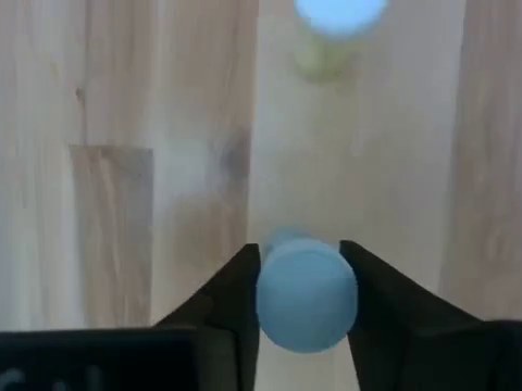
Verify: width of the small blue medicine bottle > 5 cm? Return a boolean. False
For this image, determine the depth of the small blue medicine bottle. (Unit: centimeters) 8.2 cm.
